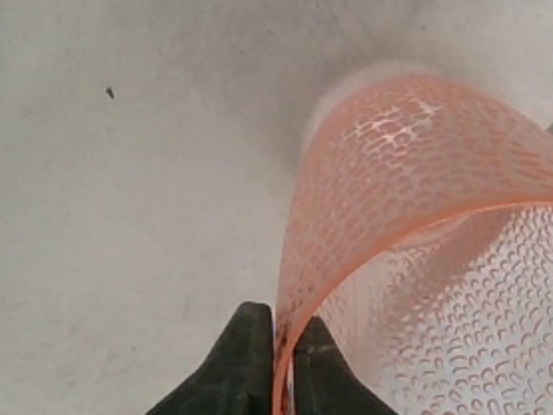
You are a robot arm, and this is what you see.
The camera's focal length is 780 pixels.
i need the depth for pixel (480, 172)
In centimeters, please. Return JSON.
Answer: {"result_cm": 12.1}
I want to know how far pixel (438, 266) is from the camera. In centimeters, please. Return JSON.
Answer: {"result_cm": 19.5}
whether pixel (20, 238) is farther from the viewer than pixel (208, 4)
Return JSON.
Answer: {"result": true}
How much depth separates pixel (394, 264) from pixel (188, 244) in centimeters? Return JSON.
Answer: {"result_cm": 3.6}
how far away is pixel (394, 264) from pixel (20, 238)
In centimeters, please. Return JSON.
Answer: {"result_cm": 11.6}
